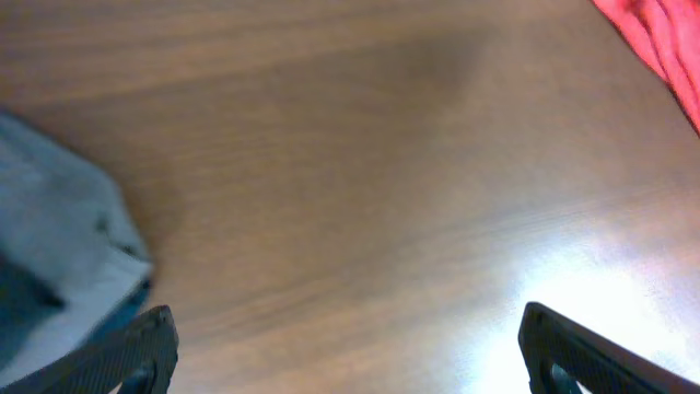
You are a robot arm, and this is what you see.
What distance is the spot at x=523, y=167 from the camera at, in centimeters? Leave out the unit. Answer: 43.3
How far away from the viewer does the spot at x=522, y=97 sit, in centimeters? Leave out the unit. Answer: 43.7
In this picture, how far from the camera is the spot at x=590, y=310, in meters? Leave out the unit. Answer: 0.440
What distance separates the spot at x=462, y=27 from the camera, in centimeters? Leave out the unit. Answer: 42.8
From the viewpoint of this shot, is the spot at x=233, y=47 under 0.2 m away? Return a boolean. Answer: false
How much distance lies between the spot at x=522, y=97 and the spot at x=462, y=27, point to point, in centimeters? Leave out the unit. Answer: 11.3
